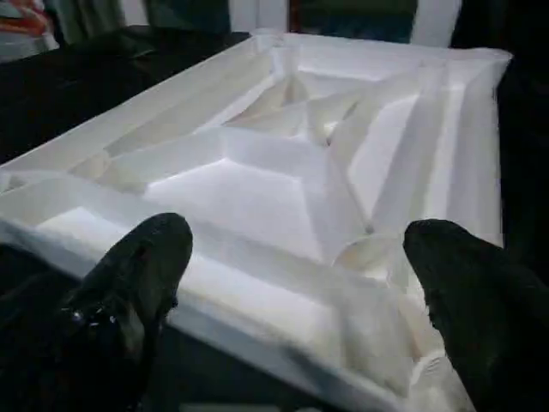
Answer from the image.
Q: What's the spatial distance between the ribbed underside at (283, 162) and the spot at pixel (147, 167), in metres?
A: 0.117
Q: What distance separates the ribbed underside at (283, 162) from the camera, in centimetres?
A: 29.6
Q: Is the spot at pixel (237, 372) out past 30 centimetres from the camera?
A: No
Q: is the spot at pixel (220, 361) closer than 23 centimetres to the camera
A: Yes
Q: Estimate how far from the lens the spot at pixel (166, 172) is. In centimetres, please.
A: 29.6
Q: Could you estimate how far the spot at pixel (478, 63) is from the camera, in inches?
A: 16.6
